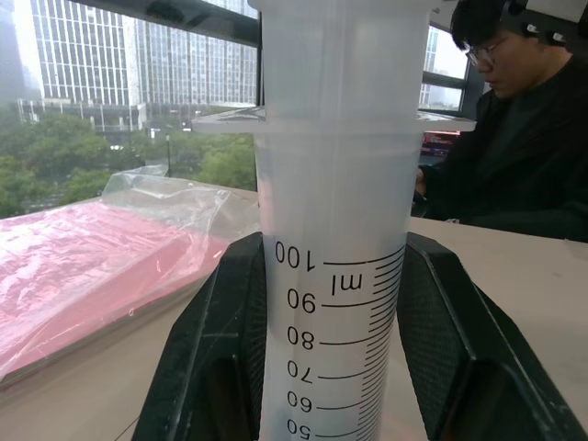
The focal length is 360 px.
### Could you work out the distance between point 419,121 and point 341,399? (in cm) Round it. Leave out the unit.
7

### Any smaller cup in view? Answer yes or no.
no

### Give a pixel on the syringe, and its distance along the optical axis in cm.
335,231, 7 cm

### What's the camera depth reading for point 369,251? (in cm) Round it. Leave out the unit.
7

